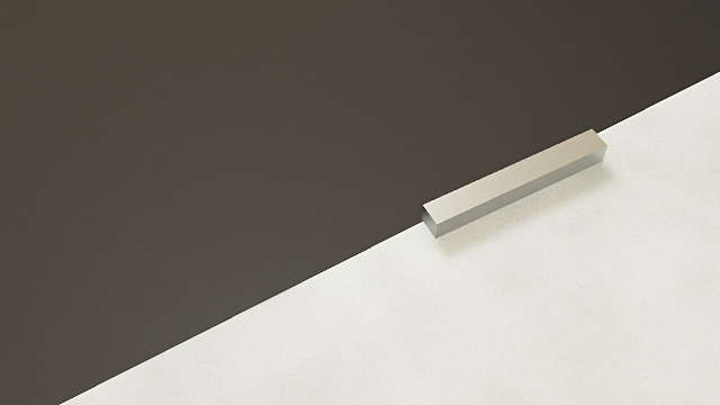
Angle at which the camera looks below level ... 53 degrees
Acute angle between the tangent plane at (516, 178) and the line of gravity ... 90 degrees
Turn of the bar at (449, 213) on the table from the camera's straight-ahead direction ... 63 degrees
